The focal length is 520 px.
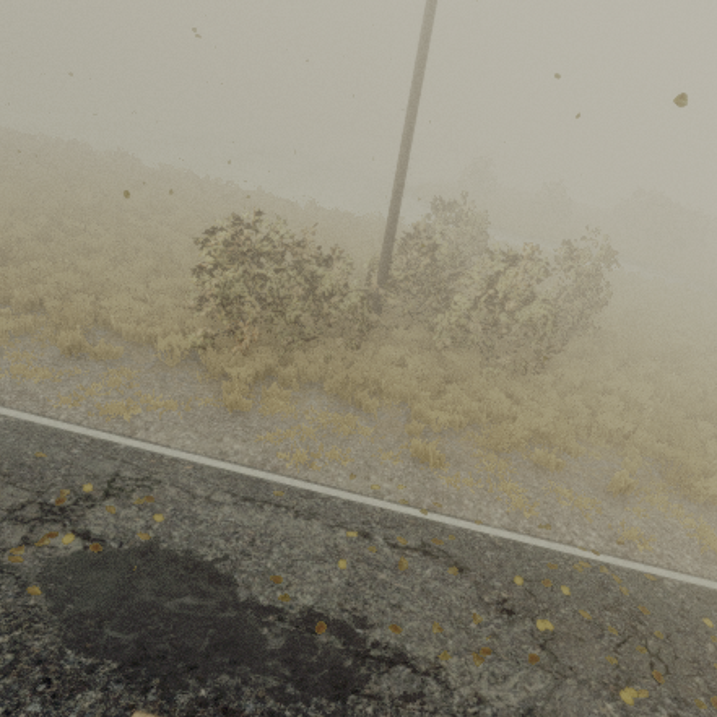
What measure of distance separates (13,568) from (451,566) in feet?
16.2

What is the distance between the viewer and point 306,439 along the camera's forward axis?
8.95 metres

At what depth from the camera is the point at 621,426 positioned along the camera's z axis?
34.1ft

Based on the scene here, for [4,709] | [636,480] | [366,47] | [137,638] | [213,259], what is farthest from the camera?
[366,47]

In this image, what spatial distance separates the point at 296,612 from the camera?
5593 mm

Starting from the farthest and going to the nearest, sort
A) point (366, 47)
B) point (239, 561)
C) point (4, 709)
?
point (366, 47)
point (239, 561)
point (4, 709)

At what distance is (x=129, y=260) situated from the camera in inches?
582

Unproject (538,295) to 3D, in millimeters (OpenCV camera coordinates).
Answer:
(4328, -1475, 12197)

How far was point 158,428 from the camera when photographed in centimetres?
870

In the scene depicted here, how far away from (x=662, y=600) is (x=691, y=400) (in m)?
6.94

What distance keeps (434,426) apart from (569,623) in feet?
14.3

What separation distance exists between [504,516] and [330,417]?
3.65 meters

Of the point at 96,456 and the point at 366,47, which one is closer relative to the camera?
the point at 96,456

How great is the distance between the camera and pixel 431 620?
568cm

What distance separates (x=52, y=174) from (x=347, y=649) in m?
22.3

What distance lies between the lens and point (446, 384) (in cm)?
1171

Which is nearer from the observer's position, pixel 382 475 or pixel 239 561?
pixel 239 561

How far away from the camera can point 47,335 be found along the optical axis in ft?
35.2

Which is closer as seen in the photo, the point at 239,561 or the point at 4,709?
the point at 4,709

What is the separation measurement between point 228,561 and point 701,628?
5999 mm

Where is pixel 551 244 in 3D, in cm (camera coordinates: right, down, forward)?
(1073, -617, 2839)
